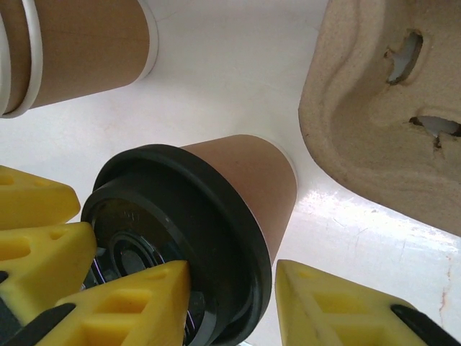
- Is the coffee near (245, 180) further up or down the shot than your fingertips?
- up
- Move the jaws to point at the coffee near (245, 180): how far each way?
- right: 0 centimetres; up: 2 centimetres
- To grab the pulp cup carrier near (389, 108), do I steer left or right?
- right
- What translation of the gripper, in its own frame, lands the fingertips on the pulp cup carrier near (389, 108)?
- right: 7 centimetres; up: 4 centimetres; forward: 6 centimetres
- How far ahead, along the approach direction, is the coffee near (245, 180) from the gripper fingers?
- 3 centimetres
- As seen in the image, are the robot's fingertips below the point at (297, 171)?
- yes
